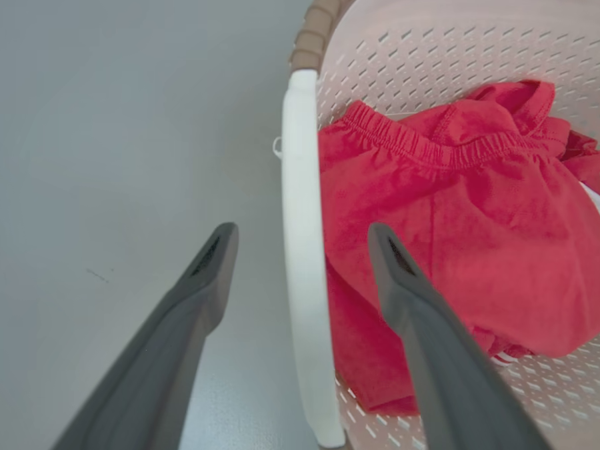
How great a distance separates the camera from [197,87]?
0.802 feet

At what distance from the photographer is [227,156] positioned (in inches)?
9.66

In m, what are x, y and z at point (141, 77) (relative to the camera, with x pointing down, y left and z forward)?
(-0.114, 0.122, 0.241)

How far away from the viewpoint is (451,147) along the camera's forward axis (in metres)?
0.185

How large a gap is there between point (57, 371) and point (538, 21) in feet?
1.193

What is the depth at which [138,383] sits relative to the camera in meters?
0.061

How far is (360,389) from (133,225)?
0.618 ft

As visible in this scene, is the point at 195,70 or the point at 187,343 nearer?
the point at 187,343

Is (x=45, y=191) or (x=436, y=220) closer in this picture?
(x=436, y=220)

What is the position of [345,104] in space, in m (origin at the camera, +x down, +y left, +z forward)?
(-0.069, -0.026, 0.184)

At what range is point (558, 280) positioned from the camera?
0.150m

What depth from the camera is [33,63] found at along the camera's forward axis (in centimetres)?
22.9

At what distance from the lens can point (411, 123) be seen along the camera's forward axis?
0.626ft

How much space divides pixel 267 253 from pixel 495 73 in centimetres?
18.6

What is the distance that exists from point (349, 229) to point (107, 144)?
194 millimetres

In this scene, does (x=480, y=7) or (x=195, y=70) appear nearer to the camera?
(x=480, y=7)

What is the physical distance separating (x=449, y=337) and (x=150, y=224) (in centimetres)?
22.5

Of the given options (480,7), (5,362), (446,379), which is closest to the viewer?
(446,379)

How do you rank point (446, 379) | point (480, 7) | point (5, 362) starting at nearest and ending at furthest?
point (446, 379) < point (480, 7) < point (5, 362)

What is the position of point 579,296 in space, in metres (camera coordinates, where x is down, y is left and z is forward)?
(0.034, -0.133, 0.154)

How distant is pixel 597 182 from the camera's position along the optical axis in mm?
219

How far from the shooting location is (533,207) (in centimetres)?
15.5
